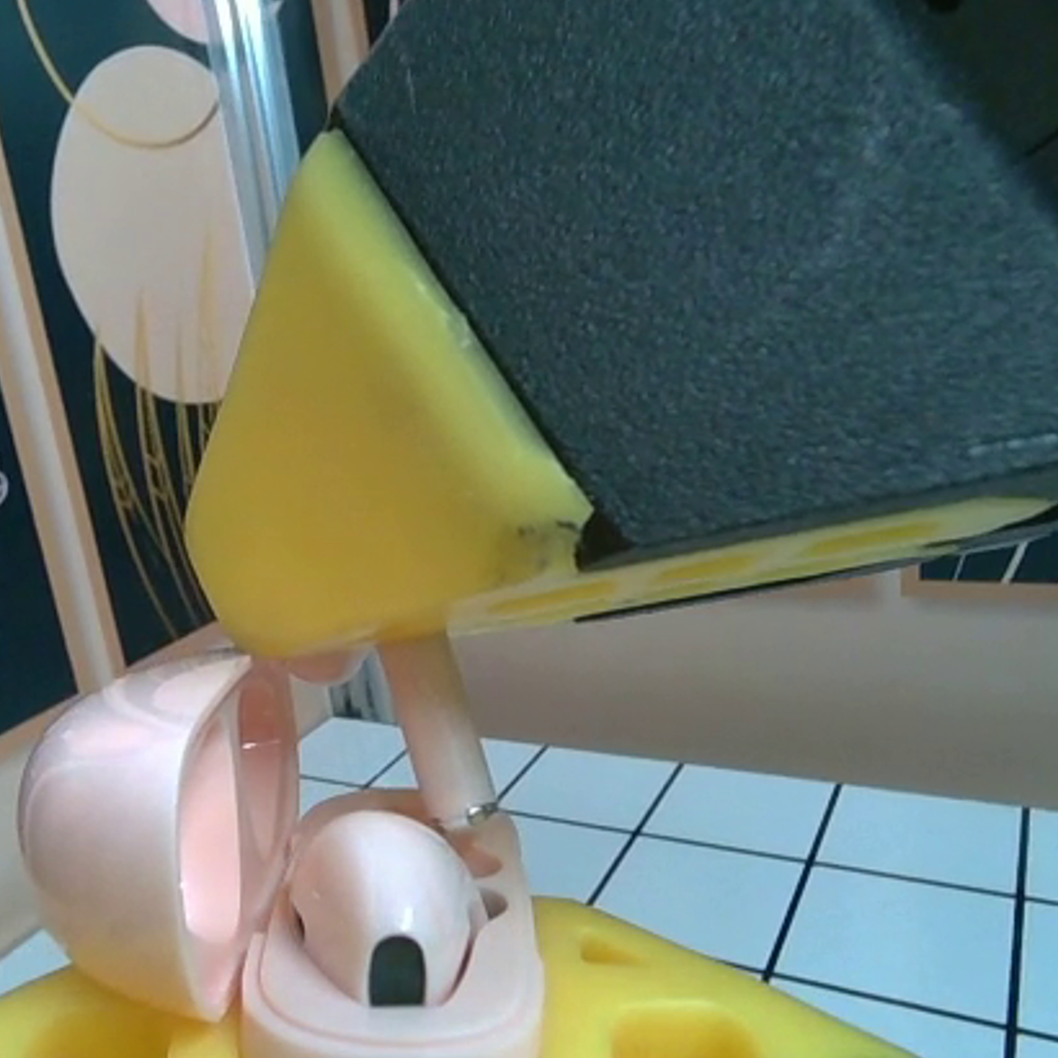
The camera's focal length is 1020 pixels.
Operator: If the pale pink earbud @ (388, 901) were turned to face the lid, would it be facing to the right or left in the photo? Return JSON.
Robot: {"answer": "left"}
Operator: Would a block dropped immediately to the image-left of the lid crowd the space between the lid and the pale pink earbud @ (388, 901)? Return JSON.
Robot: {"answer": "no"}
